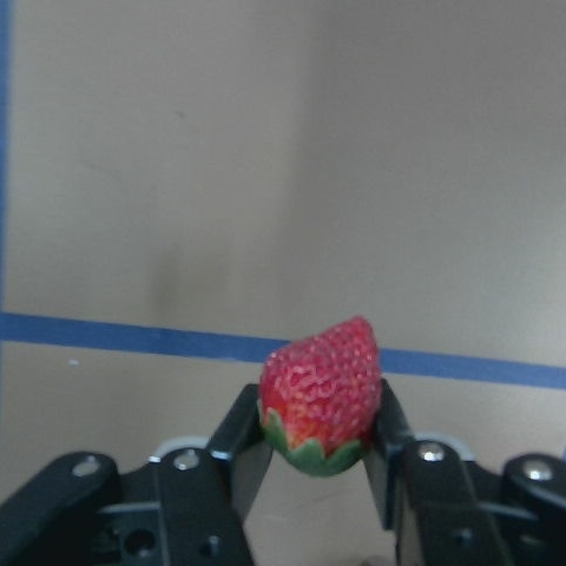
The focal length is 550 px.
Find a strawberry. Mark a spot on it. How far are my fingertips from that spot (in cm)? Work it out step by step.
Where the fingertips would meet: pixel (312, 415), depth ≈ 15.9 cm
Strawberry: pixel (318, 401), depth ≈ 12.8 cm
Ahead = object depth - fingertip depth = 12.8 - 15.9 = -3.1 cm
Right of the fingertips ≈ -0.1 cm
Down from the fingertips ≈ -1.1 cm
Straight-line distance = √(ahead² + right² + down²) = √((-3.1)² + (-0.1)² + (-1.1)²) = 3.3 cm
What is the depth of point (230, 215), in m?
0.18
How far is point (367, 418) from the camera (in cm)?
13.4
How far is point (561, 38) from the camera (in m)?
0.18
